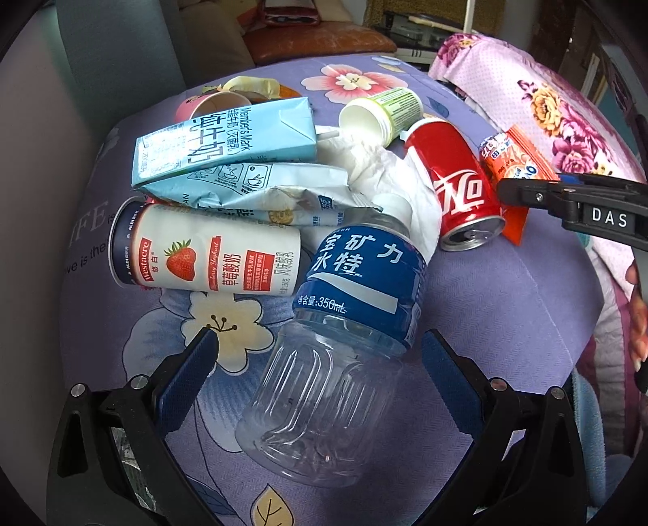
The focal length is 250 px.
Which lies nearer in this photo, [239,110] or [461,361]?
[461,361]

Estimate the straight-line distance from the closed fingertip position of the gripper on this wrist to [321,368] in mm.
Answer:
32

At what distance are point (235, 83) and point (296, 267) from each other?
18.8 cm

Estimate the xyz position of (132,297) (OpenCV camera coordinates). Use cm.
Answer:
(-15.2, 2.9, 16.4)

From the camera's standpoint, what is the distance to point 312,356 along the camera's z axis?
146 mm

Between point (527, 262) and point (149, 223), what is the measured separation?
292mm

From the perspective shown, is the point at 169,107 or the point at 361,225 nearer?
the point at 361,225

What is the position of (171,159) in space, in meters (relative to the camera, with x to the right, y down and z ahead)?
(-0.087, -0.063, 0.122)

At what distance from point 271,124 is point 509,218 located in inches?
7.67

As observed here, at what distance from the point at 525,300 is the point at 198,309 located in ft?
0.852

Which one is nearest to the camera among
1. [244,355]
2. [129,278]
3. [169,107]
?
[129,278]

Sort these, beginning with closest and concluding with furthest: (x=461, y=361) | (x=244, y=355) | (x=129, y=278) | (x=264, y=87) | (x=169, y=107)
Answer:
(x=461, y=361) < (x=129, y=278) < (x=244, y=355) < (x=264, y=87) < (x=169, y=107)

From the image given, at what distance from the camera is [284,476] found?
112 millimetres

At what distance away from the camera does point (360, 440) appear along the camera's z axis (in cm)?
12.2

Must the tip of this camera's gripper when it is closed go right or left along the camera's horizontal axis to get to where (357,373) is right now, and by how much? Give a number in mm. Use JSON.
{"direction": "right", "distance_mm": 25}

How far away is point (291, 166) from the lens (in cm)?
13.5

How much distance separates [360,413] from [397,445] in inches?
1.35

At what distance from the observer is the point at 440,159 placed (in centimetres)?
15.0

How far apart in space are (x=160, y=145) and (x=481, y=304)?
248mm

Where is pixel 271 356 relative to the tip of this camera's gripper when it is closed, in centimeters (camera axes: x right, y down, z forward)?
(-2.8, 2.3, 1.6)

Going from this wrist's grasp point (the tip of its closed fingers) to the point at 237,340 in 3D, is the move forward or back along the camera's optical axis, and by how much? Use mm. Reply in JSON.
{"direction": "forward", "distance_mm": 20}

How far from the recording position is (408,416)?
0.127 metres

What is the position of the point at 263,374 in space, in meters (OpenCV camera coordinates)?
(-0.033, 0.069, 0.142)

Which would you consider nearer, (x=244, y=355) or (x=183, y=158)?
(x=183, y=158)

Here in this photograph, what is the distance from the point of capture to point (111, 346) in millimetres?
145

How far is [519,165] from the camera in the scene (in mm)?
122

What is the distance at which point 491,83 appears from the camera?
0.410 meters
